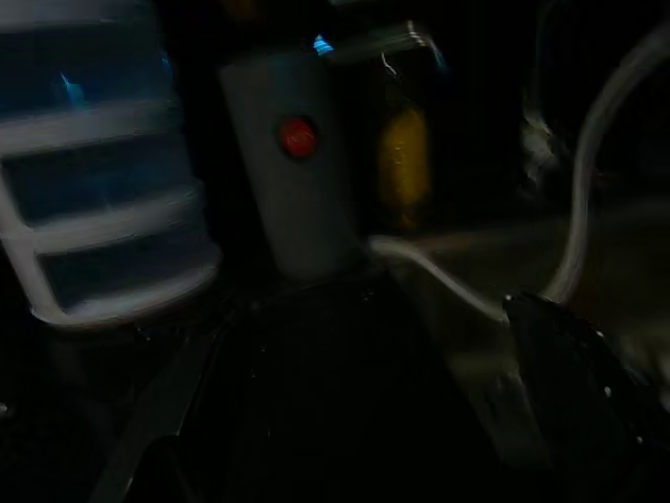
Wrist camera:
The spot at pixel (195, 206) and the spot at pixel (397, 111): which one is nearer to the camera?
That's the spot at pixel (195, 206).
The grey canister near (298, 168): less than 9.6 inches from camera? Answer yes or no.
No.
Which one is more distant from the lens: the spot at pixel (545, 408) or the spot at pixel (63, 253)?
It's the spot at pixel (63, 253).
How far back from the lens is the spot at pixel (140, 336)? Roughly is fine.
Its depth is about 17 inches.
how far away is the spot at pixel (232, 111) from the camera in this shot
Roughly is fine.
Estimated at 17 inches.
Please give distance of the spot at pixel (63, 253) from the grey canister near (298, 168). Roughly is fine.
About 11 inches, straight-line.
